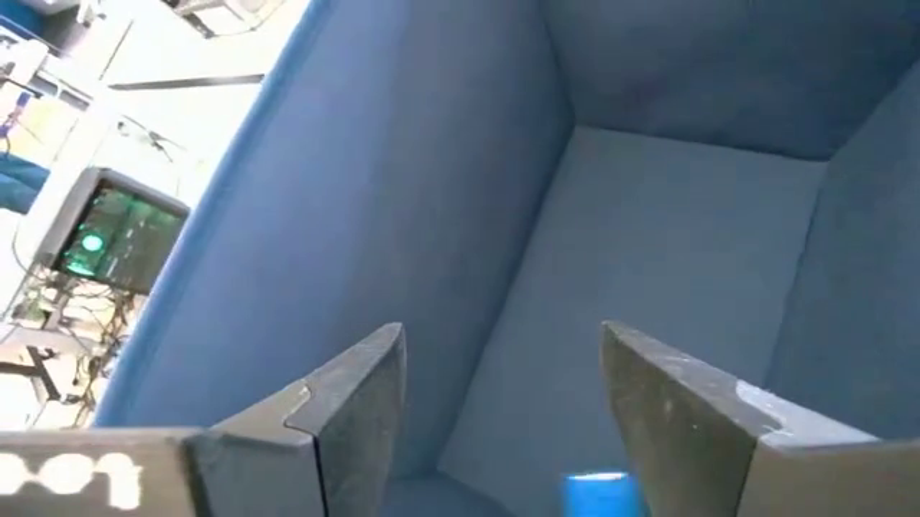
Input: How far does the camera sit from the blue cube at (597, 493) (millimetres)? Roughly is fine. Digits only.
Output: 299
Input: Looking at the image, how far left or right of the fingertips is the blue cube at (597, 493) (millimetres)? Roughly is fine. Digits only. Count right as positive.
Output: +76
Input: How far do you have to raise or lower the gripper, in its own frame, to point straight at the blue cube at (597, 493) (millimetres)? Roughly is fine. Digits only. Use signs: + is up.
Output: -187
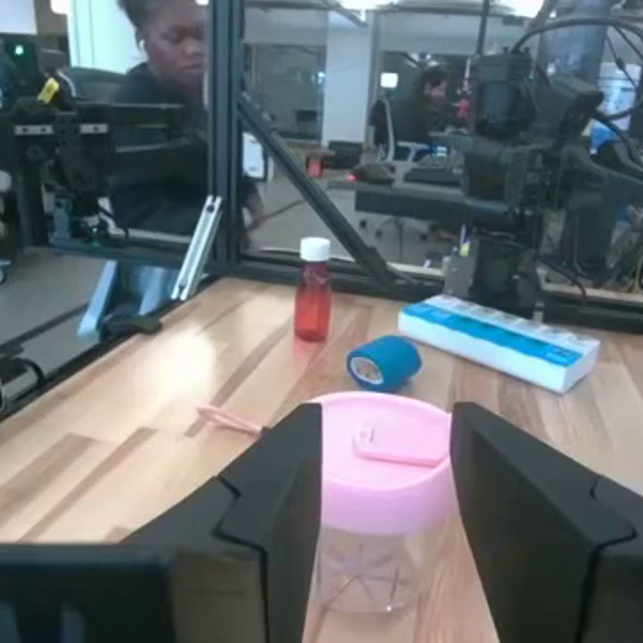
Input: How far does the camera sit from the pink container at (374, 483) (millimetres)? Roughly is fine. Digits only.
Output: 249
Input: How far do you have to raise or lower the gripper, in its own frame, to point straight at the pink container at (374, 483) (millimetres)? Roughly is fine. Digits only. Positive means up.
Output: -95
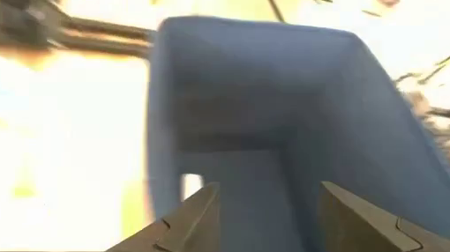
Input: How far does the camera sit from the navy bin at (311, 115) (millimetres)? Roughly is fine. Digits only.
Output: 475
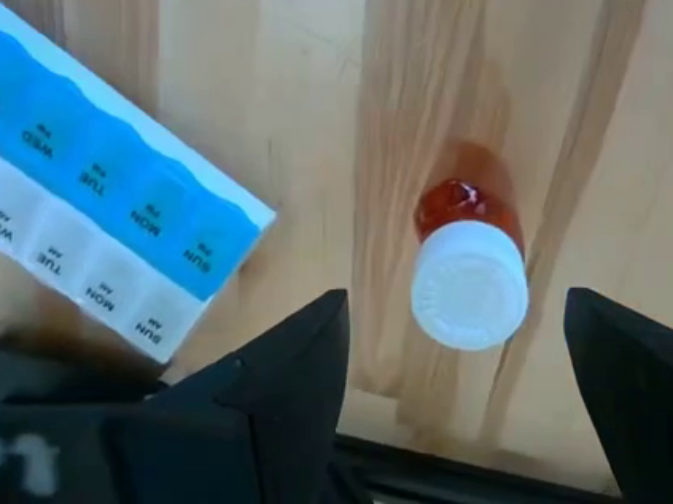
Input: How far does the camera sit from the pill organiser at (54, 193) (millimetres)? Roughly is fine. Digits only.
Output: 214
